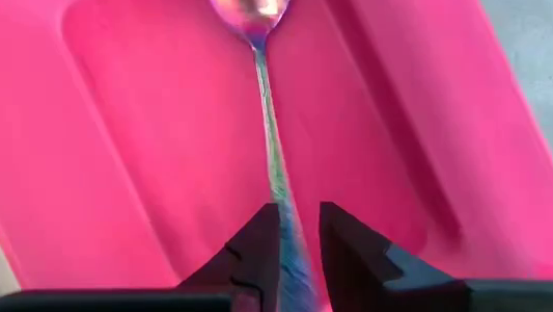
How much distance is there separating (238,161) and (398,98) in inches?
2.78

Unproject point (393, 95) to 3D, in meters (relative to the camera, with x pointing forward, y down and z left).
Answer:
(0.139, -0.025, -0.048)

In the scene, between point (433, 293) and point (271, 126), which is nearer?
point (433, 293)

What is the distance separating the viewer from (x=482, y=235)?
120 millimetres

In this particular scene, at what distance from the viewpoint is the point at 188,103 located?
0.143 metres

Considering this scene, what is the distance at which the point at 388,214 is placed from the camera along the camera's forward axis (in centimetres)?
14.7

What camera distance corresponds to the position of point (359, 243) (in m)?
0.075

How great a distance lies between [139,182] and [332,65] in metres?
0.097

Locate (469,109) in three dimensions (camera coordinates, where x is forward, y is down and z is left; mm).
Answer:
(109, -15, -61)

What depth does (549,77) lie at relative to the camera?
14.9cm

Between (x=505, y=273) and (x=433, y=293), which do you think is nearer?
(x=433, y=293)

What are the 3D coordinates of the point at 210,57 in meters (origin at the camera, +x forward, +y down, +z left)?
(0.143, -0.042, 0.028)

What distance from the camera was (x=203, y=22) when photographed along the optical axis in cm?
14.3

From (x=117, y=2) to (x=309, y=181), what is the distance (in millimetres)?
112

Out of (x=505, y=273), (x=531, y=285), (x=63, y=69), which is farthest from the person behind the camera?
(x=63, y=69)

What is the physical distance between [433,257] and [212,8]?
0.139m

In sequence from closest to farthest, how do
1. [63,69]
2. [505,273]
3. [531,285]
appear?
[531,285]
[505,273]
[63,69]

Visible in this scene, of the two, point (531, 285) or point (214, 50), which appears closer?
point (531, 285)

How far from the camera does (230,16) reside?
0.134 metres

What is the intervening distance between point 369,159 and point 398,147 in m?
0.013

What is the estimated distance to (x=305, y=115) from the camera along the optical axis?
0.146 m

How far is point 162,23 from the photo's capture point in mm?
142

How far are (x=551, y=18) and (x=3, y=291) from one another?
26.3 cm
